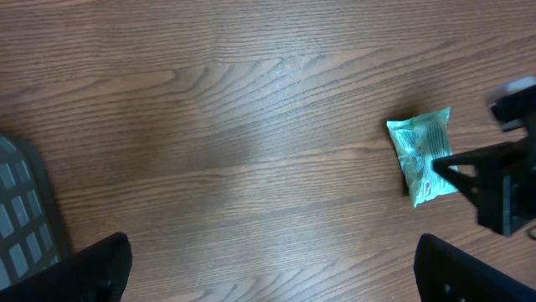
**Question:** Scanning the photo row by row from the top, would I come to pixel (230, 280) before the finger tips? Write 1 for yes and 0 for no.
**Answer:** 0

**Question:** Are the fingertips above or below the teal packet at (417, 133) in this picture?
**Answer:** below

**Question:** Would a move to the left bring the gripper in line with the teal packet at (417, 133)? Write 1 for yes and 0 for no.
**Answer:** 0

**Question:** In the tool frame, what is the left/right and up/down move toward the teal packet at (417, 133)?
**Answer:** right 20.1 cm, down 6.7 cm

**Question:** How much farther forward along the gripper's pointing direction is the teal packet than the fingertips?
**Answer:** ~26.9 cm

